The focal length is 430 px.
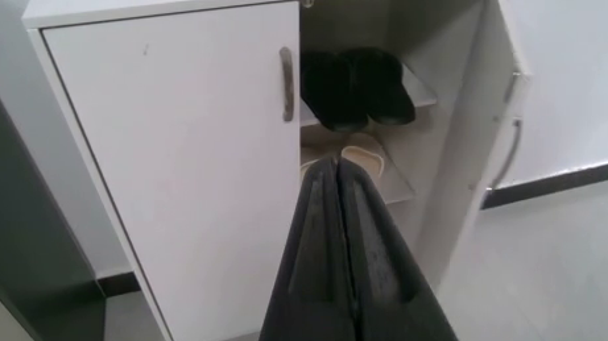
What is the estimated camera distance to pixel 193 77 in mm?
449

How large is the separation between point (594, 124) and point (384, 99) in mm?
859

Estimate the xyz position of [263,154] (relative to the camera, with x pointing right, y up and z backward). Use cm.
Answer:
(-5.1, 1.9, -54.0)

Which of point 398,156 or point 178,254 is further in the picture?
point 398,156

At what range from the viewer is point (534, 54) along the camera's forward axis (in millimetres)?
950

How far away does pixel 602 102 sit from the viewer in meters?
1.132

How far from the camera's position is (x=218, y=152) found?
0.518 m

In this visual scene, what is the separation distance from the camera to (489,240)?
1142mm

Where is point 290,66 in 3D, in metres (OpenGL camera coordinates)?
(-0.015, 0.109, -0.468)

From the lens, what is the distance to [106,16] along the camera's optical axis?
389mm

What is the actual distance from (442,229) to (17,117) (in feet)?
2.339

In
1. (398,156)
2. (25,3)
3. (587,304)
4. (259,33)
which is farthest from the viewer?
(587,304)

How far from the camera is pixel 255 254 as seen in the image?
66.1cm

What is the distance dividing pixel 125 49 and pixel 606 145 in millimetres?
1332

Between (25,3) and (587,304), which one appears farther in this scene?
(587,304)

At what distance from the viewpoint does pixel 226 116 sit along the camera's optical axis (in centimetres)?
49.0

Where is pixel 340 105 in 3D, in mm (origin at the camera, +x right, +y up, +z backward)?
(50, 89, -620)

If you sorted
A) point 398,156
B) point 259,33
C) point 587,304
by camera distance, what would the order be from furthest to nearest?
point 587,304, point 398,156, point 259,33

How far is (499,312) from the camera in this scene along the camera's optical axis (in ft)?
3.295

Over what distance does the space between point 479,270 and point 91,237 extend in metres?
0.897

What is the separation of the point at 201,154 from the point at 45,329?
16.72 inches

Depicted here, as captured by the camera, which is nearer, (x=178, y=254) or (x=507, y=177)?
(x=178, y=254)

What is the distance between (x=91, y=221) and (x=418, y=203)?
639mm
